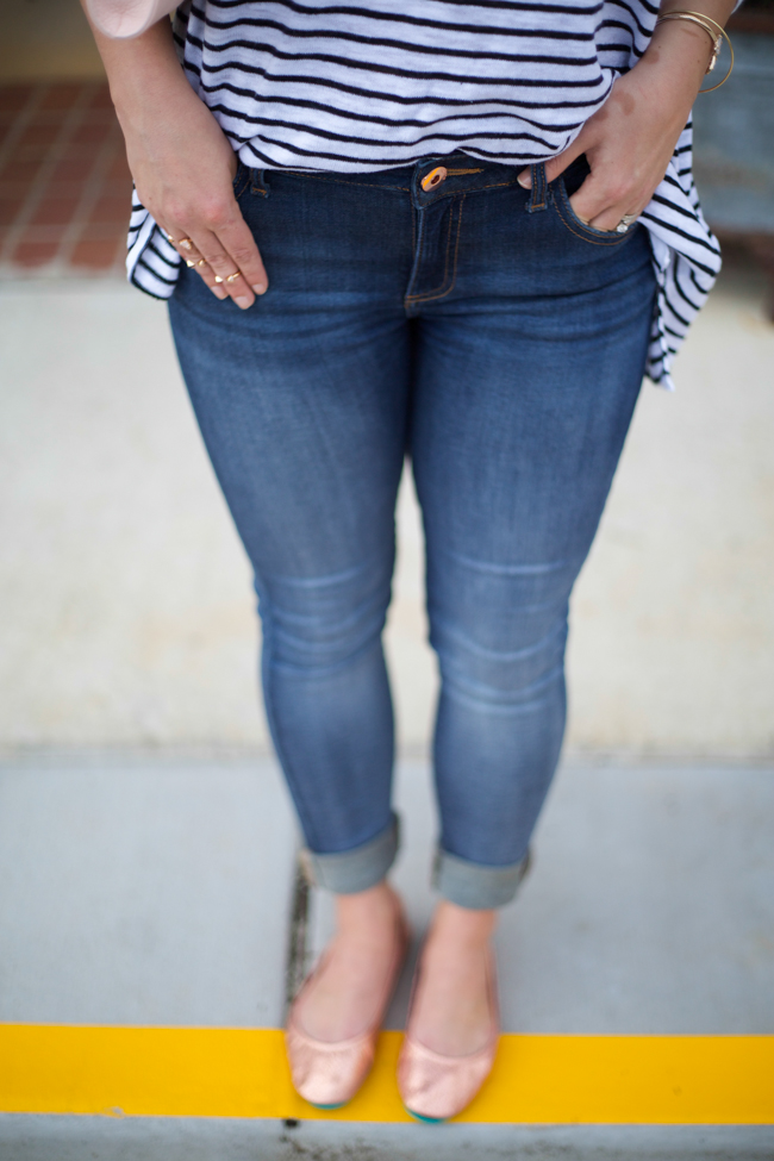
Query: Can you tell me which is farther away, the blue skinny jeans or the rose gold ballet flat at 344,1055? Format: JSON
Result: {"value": "rose gold ballet flat"}
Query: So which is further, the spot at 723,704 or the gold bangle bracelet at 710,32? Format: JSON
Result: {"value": "spot at 723,704"}
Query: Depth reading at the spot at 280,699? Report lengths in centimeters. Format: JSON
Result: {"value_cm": 99.6}
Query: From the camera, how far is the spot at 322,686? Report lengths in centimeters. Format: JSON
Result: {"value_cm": 97.7}
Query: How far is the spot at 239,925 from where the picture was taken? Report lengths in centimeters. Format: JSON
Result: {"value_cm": 122.8}
